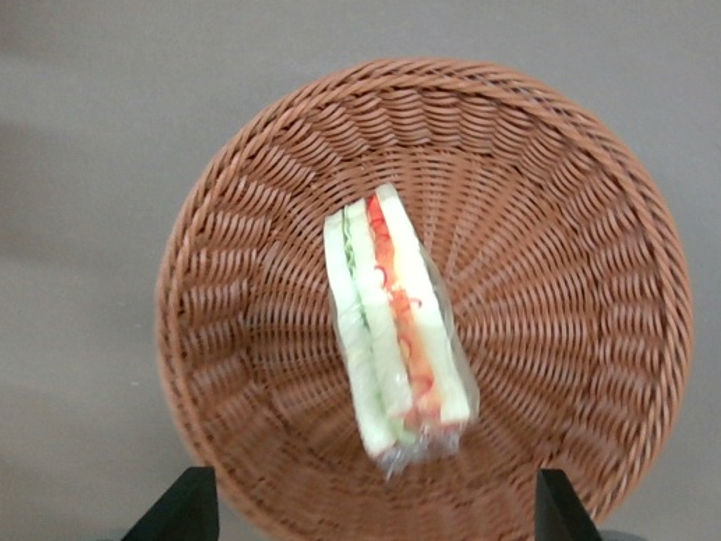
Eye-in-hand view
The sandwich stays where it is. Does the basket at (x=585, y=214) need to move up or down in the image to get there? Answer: down
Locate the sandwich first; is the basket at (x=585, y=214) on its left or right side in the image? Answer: right
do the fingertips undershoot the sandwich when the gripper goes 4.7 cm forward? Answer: yes
